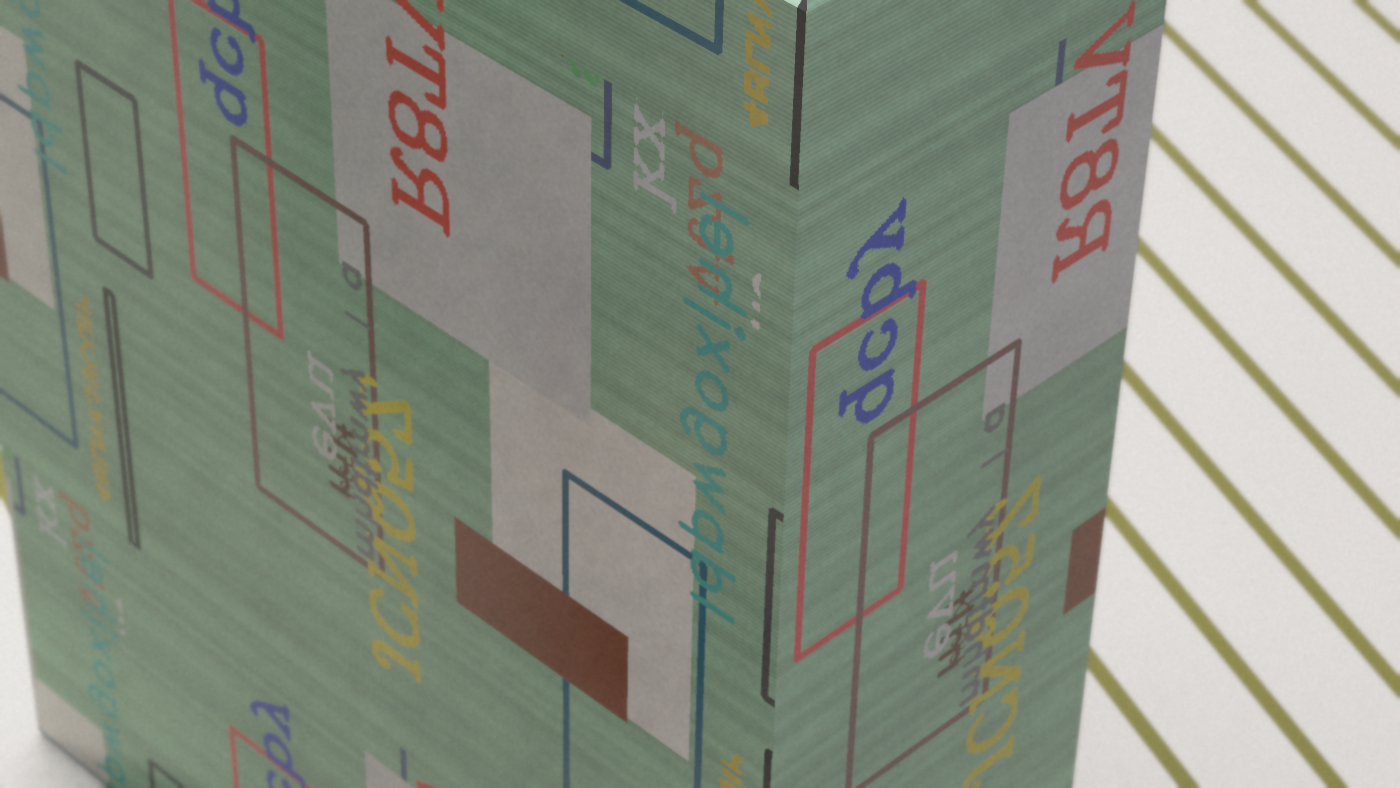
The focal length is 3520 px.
**Question:** 430 mm: is the point at 4,584 farther than that from the camera? Reply YES or NO.
**Answer:** YES

**Question:** depth of the point at 232,457
Use millimeters. Use a full sentence.
**Answer:** Judging by eye, the point at 232,457 is 464 mm from the camera.

**Question:** From this vantage point, how far off is the point at 1037,714? Use millimeters. Use a full sentence.
**Answer:** Looking through the camera, the point at 1037,714 is about 446 mm away.

**Question:** depth from camera for the point at 71,251
Use millimeters. Use a full sentence.
**Answer:** The range from the camera to the point at 71,251 is 471 mm.

**Question:** how far is the point at 71,251 from the point at 1037,714 in real life
Use millimeters. Use a full sentence.
**Answer:** distance from the point at 1037,714 to the point at 71,251 is roughly 142 mm

**Question:** Estimate the distance between the camera and the point at 677,89. Use millimeters. Use a full sentence.
**Answer:** The camera's distance to the point at 677,89 comes out to 360 mm.

